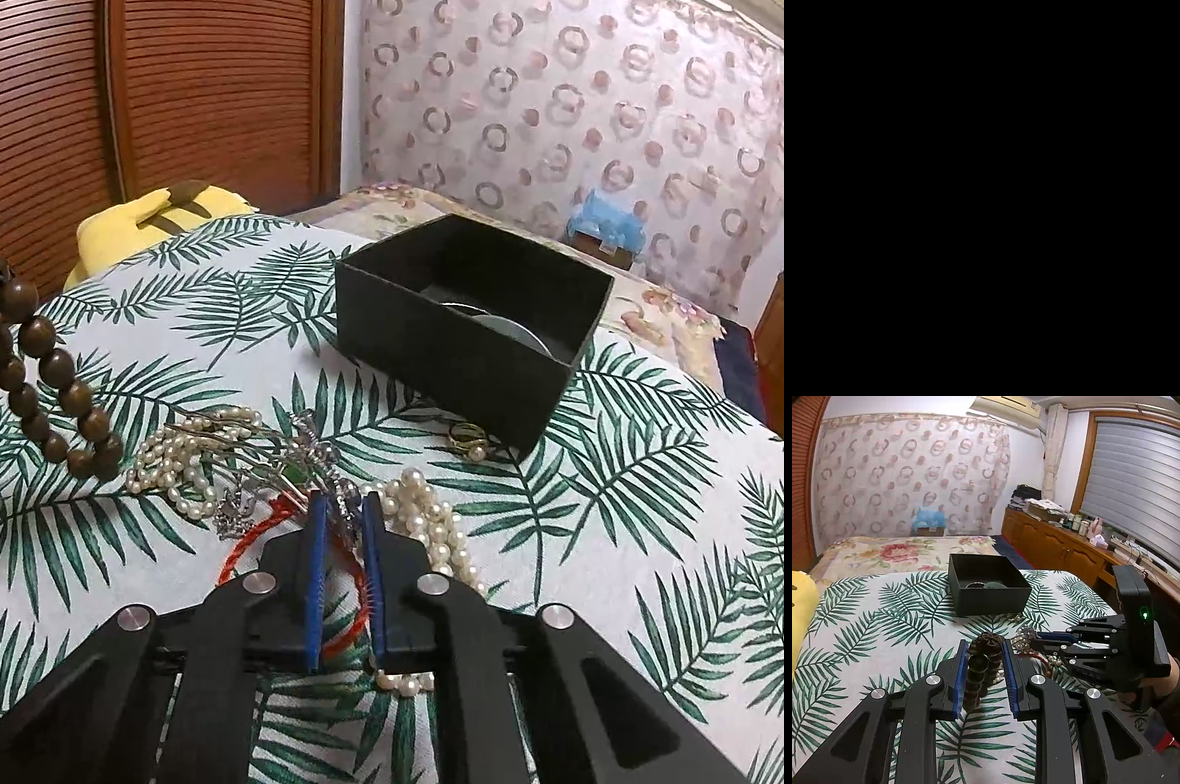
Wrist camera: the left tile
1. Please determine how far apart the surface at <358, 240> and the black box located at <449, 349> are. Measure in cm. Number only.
21.8
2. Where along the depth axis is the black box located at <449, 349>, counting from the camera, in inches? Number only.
7.4
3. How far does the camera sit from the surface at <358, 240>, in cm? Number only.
35.9
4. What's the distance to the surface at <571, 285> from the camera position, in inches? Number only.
9.8
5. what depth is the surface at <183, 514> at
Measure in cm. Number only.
15.0
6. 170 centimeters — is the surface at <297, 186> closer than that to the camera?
yep
